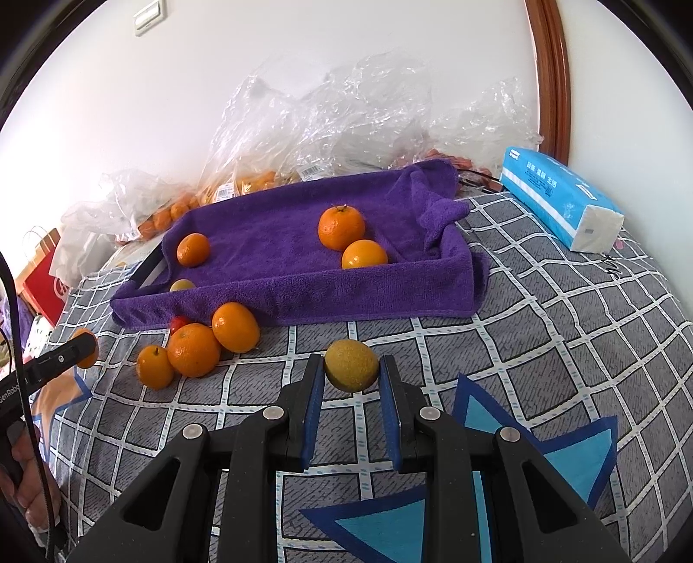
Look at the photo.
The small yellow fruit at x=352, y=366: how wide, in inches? 0.9 inches
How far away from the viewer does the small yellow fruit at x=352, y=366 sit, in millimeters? 108 millimeters
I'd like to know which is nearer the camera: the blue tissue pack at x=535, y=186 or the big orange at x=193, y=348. the big orange
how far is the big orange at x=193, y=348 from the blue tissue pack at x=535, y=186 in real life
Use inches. 13.8 inches
